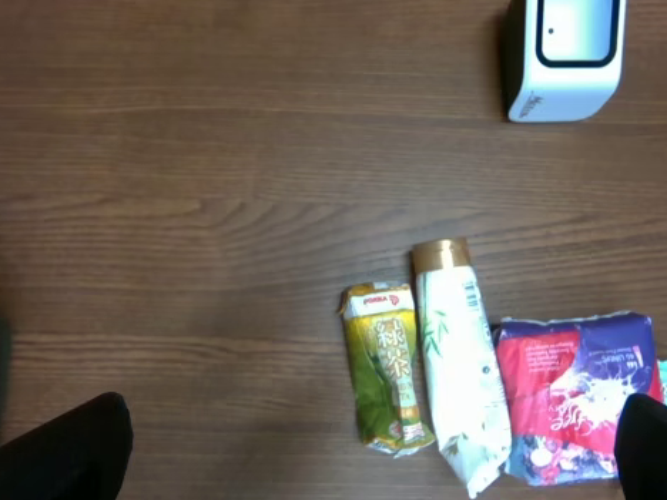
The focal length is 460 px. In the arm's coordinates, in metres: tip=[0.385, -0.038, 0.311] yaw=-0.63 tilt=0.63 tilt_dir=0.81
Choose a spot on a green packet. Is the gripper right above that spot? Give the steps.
Green packet: pixel (378, 306)
Where the gripper would land: (330, 355)
Offset right in the picture ≈ 0.037 m
Offset up in the picture ≈ 0.039 m
Picture right, in the arm's axes = (cos(yaw), sin(yaw)) = (cos(-0.63), sin(-0.63)) = (0.808, -0.589)
Picture up, in the arm's axes = (-sin(yaw), cos(yaw)) = (0.589, 0.808)
Move = offset right · picture right + offset up · picture up = 0.037 · (0.808, -0.589) + 0.039 · (0.589, 0.808) = (0.053, 0.010) m
New position = tip + move = (0.385, -0.038) + (0.053, 0.010) = (0.438, -0.028) m
Distance to move = √(0.053² + 0.010²) = 0.054 m
Lined up (within 0.02 m)? 0.054 ≥ 0.02, so no
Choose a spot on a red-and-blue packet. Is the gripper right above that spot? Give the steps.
Red-and-blue packet: pixel (577, 362)
Where the gripper would land: (330, 355)
Offset right in the picture ≈ 0.192 m
Offset up in the picture ≈ -0.004 m
Picture right, in the arm's axes = (cos(yaw), sin(yaw)) = (cos(-0.63), sin(-0.63)) = (0.808, -0.589)
Picture up, in the arm's axes = (-sin(yaw), cos(yaw)) = (0.589, 0.808)
Move = offset right · picture right + offset up · picture up = 0.192 · (0.808, -0.589) + (-0.004) · (0.589, 0.808) = (0.153, -0.116) m
New position = tip + move = (0.385, -0.038) + (0.153, -0.116) = (0.538, -0.154) m
Distance to move = √(0.153² + (-0.116)²) = 0.192 m
Lined up (within 0.02 m)? 0.192 ≥ 0.02, so no
